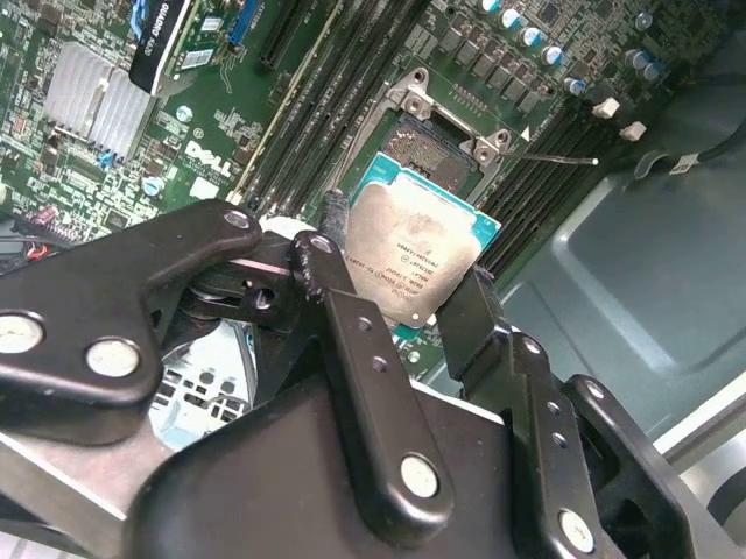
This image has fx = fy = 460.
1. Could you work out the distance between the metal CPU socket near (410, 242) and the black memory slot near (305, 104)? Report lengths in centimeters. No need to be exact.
14 cm.
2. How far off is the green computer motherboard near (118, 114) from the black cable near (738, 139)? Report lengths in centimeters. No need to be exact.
29 cm.
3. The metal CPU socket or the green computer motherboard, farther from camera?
The green computer motherboard.
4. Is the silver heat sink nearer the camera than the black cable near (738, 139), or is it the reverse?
The black cable.
